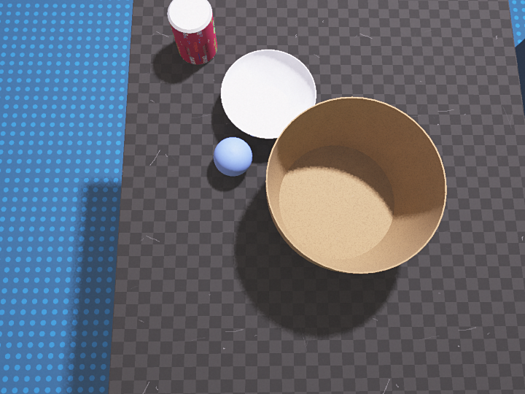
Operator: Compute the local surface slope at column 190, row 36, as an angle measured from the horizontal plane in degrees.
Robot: 90 deg.
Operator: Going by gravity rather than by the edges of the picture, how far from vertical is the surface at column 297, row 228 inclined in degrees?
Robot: 90 deg.
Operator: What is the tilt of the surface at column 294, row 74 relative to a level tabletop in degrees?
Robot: 52 deg.
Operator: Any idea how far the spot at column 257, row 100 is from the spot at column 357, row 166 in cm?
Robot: 22.0 centimetres.
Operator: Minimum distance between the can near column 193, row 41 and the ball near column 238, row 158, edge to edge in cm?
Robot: 16.7 centimetres.
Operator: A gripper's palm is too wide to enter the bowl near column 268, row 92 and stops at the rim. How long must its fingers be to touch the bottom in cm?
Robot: 5.3 centimetres.
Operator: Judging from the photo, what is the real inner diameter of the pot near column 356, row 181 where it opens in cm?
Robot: 25.6 centimetres.
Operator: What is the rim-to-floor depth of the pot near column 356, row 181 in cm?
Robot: 14.5 centimetres.
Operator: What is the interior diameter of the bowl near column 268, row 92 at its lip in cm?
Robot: 16.1 centimetres.
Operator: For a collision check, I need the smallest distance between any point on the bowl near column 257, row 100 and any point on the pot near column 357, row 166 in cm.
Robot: 1.2 centimetres.
